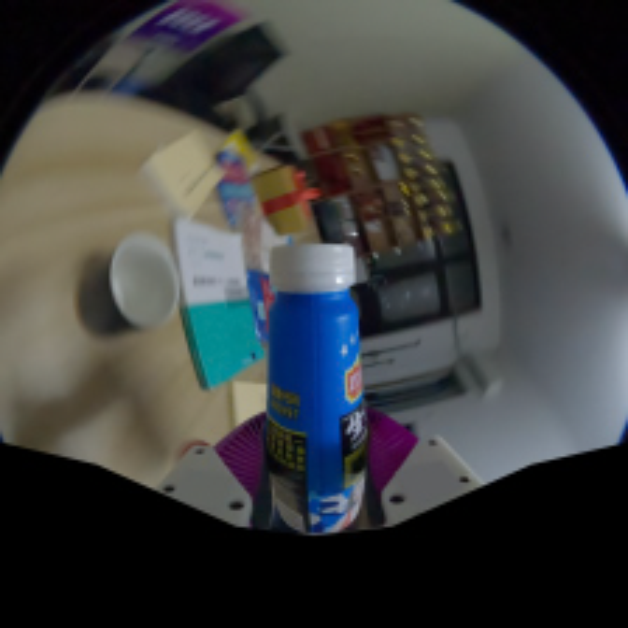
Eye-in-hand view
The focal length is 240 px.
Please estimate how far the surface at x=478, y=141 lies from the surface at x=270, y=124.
About 2.72 m.
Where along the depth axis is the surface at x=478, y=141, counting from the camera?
The depth is 2.07 m.
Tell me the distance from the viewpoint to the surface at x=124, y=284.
It's 0.16 m away.
